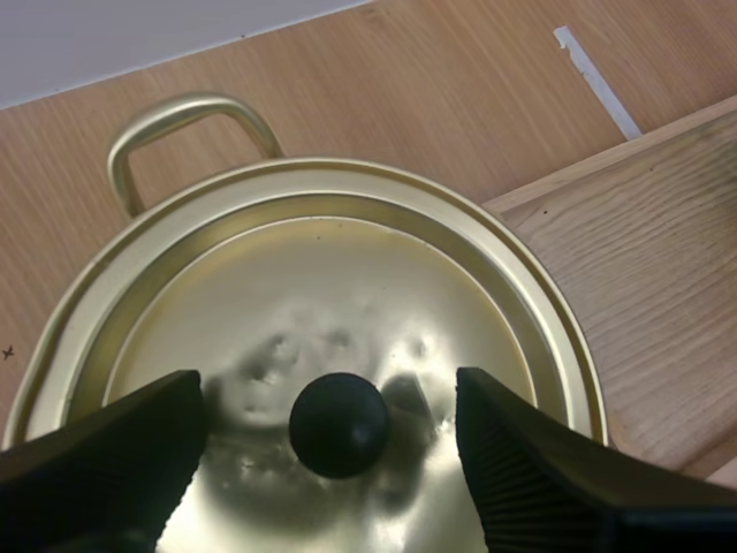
Depth of the spot at pixel (75,512) from the viewer (centimetres)? Return JSON.
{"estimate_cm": 6.8}
Out of the black knob at (337,424) and the tray at (645,288), which is closer in? Return JSON.
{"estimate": "black knob"}
Depth reading at the spot at pixel (333,527) (centimetres)? Return JSON.
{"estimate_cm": 12.1}
